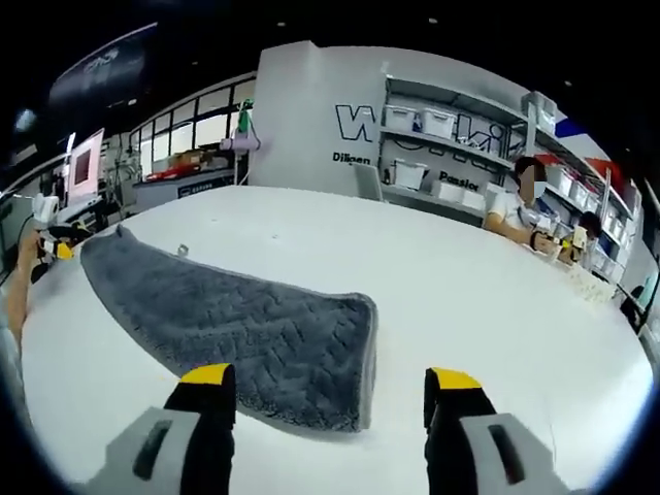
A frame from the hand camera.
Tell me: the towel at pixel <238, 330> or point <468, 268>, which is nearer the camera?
the towel at pixel <238, 330>

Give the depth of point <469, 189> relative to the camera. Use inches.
around 79.8 in

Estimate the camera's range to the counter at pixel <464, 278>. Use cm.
around 36.0 cm

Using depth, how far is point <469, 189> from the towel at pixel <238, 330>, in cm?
around 267.6 cm

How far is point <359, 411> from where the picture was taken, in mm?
around 117 mm

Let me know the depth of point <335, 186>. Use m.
around 2.471 m

